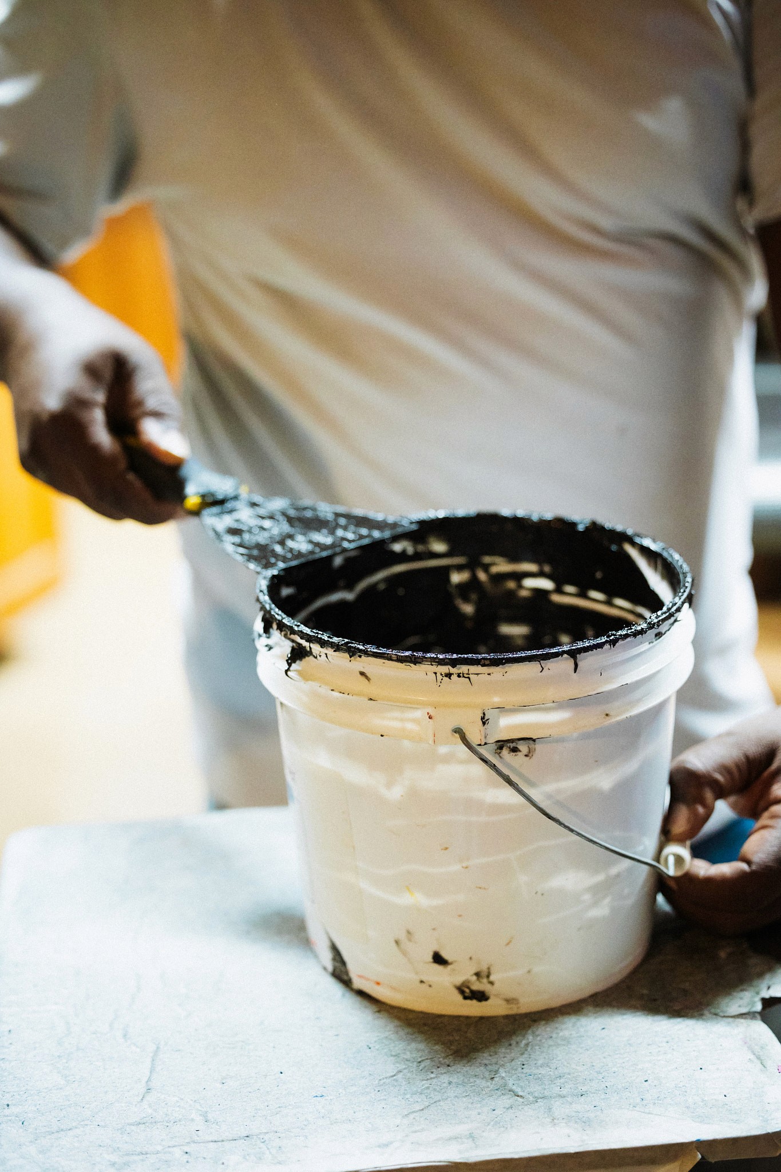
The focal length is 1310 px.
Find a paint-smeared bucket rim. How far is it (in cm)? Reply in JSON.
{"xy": [490, 657], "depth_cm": 49.3}
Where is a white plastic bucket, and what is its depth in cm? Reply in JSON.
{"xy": [432, 803], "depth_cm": 51.7}
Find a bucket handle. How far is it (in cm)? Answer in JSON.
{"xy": [667, 853], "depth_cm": 57.1}
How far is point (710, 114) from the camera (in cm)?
74.5
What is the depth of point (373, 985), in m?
0.565
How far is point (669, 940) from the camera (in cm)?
59.9
